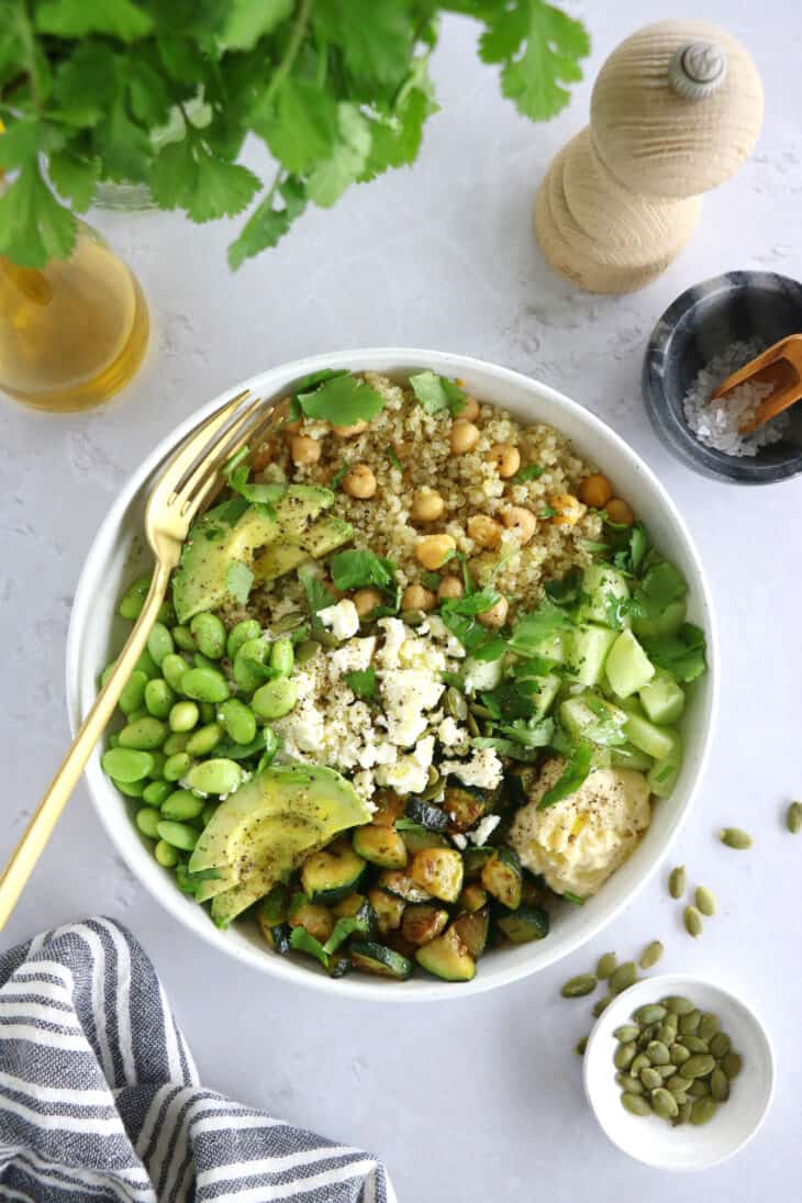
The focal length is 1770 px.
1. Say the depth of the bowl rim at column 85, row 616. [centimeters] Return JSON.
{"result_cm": 59.0}
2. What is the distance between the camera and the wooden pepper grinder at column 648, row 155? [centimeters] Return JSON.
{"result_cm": 57.1}
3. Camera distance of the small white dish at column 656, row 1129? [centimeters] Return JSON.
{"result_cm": 64.6}
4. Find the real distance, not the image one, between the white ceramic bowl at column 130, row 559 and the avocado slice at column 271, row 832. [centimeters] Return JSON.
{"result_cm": 10.6}
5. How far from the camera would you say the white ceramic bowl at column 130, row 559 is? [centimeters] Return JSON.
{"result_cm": 61.1}
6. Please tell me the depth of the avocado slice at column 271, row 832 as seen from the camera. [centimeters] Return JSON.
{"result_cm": 59.1}
